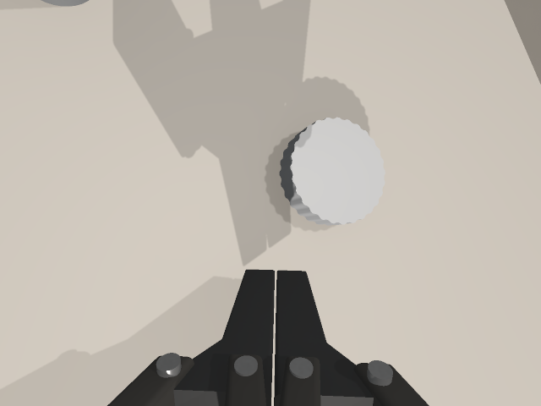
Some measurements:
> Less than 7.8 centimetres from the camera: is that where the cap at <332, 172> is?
no
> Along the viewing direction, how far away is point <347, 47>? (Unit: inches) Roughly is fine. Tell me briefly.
Point <347, 47> sits 6 inches from the camera.
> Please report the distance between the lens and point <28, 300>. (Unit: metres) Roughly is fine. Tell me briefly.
Point <28, 300> lies at roughly 0.09 metres from the camera.
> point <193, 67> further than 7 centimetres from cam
yes
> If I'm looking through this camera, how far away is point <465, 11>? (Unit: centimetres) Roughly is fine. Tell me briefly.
In this image, the depth of point <465, 11> is roughly 17 centimetres.
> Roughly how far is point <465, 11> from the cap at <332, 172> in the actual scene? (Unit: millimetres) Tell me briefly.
Measured in 3D, the distance from point <465, 11> to the cap at <332, 172> is 140 millimetres.
